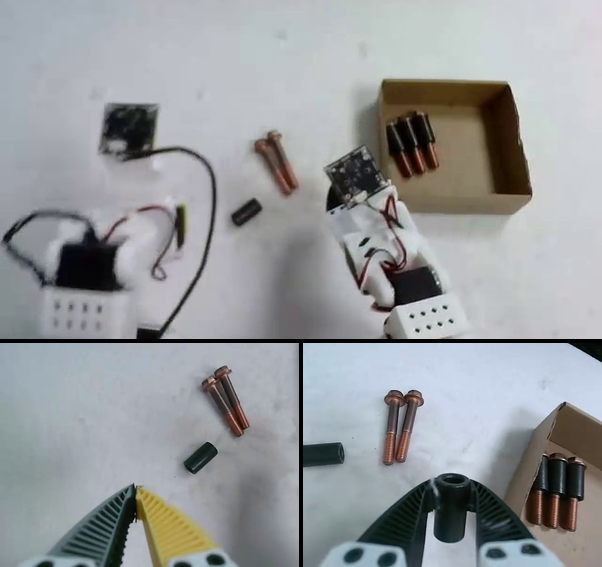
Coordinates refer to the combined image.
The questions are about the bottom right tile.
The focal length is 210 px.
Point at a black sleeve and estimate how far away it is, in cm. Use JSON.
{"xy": [452, 513], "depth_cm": 12.1}
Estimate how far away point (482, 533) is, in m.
0.086
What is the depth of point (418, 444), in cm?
21.1
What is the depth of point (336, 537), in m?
0.161
